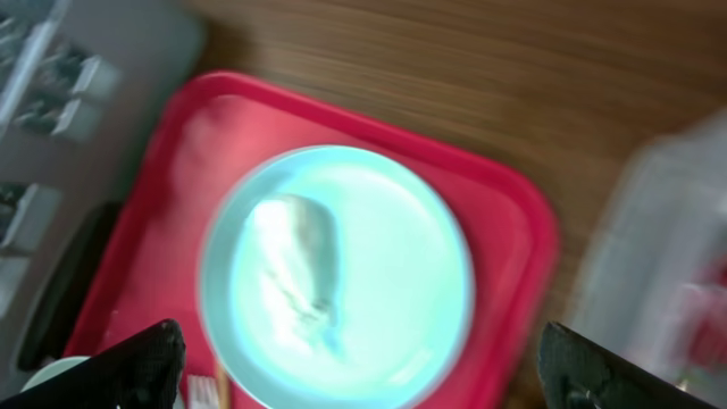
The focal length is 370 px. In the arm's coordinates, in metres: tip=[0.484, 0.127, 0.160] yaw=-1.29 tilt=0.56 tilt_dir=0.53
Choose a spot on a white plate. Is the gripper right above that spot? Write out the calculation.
White plate: pixel (404, 274)
Where the gripper would land: (396, 282)
Error right in the picture ≈ 0.006 m
Error up in the picture ≈ 0.006 m
Picture right, in the arm's axes = (cos(yaw), sin(yaw)) = (cos(-1.29), sin(-1.29)) = (0.277, -0.961)
Picture up, in the arm's axes = (-sin(yaw), cos(yaw)) = (0.961, 0.277)
Move = error right × picture right + error up × picture up = 0.006 × (0.277, -0.961) + 0.006 × (0.961, 0.277) = (0.007, -0.004) m
Target = tip + move = (0.484, 0.127) + (0.007, -0.004) = (0.491, 0.123) m
Distance to move = √(0.007² + (-0.004)²) = 0.008 m
Lined up (within 0.02 m)? 0.008 < 0.02, so yes
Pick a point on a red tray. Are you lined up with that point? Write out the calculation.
Red tray: pixel (235, 120)
Where the gripper would land: (396, 282)
Error right in the picture ≈ -0.127 m
Error up in the picture ≈ 0.122 m
Picture right, in the arm's axes = (cos(yaw), sin(yaw)) = (cos(-1.29), sin(-1.29)) = (0.277, -0.961)
Picture up, in the arm's axes = (-sin(yaw), cos(yaw)) = (0.961, 0.277)
Move = error right × picture right + error up × picture up = -0.127 × (0.277, -0.961) + 0.122 × (0.961, 0.277) = (0.082, 0.156) m
Target = tip + move = (0.484, 0.127) + (0.082, 0.156) = (0.566, 0.283) m
Distance to move = √(0.082² + 0.156²) = 0.176 m
Lined up (within 0.02 m)? 0.176 ≥ 0.02, so no
